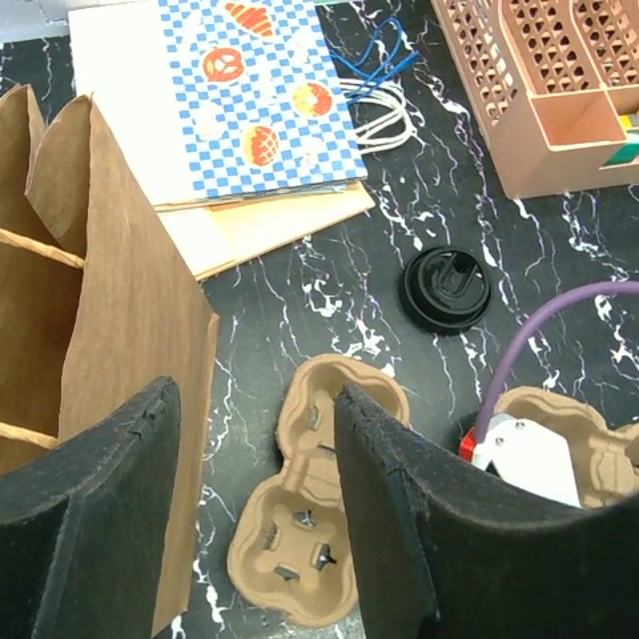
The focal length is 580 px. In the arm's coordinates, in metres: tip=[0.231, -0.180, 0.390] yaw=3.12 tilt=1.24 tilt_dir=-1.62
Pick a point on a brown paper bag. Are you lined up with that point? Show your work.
Brown paper bag: pixel (28, 333)
Spot straight below the gripper: (223, 497)
Offset right in the picture ≈ -0.126 m
Offset up in the picture ≈ 0.082 m
Picture right, in the arm's axes = (cos(yaw), sin(yaw)) = (cos(3.12), sin(3.12)) = (-1.000, 0.022)
Picture up, in the arm's axes = (-sin(yaw), cos(yaw)) = (-0.022, -1.000)
Move = offset right · picture right + offset up · picture up = -0.126 · (-1.000, 0.022) + 0.082 · (-0.022, -1.000) = (0.124, -0.085) m
New position = tip + move = (0.231, -0.180) + (0.124, -0.085) = (0.355, -0.265) m
Distance to move = √(0.124² + (-0.085)²) = 0.150 m
Lined up (within 0.02 m)? 0.150 ≥ 0.02, so no
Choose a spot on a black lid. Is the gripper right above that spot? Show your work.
Black lid: pixel (445, 282)
Spot straight below the gripper: (223, 497)
Offset right in the picture ≈ 0.206 m
Offset up in the picture ≈ 0.196 m
Picture right, in the arm's axes = (cos(yaw), sin(yaw)) = (cos(3.12), sin(3.12)) = (-1.000, 0.022)
Picture up, in the arm's axes = (-sin(yaw), cos(yaw)) = (-0.022, -1.000)
Move = offset right · picture right + offset up · picture up = 0.206 · (-1.000, 0.022) + 0.196 · (-0.022, -1.000) = (-0.210, -0.191) m
New position = tip + move = (0.231, -0.180) + (-0.210, -0.191) = (0.021, -0.371) m
Distance to move = √((-0.210)² + (-0.191)²) = 0.284 m
Lined up (within 0.02 m)? 0.284 ≥ 0.02, so no
